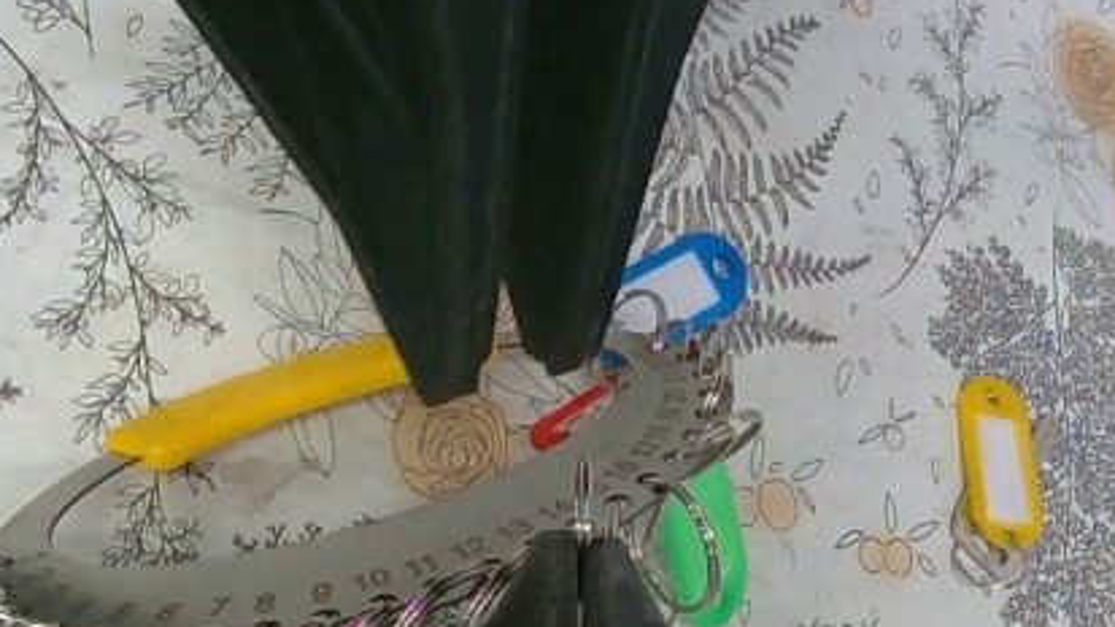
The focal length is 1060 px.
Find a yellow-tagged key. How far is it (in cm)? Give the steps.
Position in the image: (1000, 466)
Endpoints: (990, 376), (1010, 551)
Size in pixels = √((1010 − 990)² + (551 − 376)²) = 176 px
Actual size ≈ 4.9 cm
Distance = focal length × actual size / size in pixels = 1060 × 4.9 / 176 = 29.5 cm
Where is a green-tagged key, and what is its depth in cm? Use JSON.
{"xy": [735, 566], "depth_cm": 24.9}
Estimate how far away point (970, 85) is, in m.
0.318
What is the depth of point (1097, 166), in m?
0.331
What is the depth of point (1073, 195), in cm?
32.3
